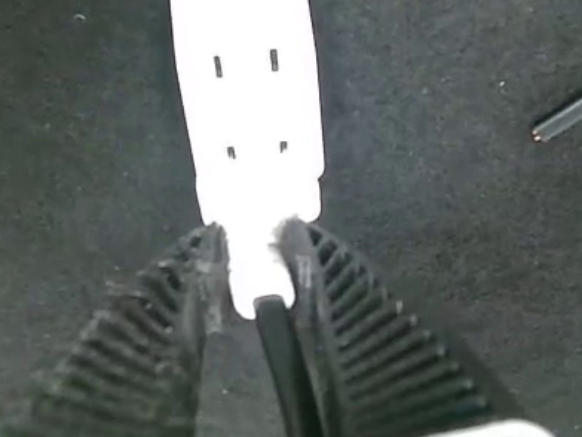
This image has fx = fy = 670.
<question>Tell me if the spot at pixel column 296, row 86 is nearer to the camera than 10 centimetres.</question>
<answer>nope</answer>
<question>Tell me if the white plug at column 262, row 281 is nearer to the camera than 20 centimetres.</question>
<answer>yep</answer>
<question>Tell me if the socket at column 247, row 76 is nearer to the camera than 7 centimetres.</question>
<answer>nope</answer>
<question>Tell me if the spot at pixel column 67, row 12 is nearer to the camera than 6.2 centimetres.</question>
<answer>nope</answer>
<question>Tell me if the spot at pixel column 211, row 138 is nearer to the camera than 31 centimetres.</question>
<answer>yep</answer>
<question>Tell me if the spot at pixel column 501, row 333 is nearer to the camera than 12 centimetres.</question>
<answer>nope</answer>
